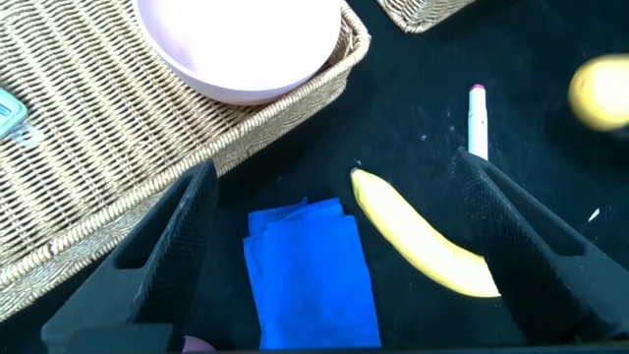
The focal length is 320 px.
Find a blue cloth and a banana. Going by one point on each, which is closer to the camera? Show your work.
Blue cloth: pixel (310, 275), depth ≈ 23.3 cm
Banana: pixel (423, 241), depth ≈ 26.6 cm
Compare the depths: 23.3 < 26.6
Closer to the camera: blue cloth
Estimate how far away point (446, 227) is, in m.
0.300
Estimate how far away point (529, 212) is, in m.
0.086
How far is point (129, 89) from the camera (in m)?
0.273
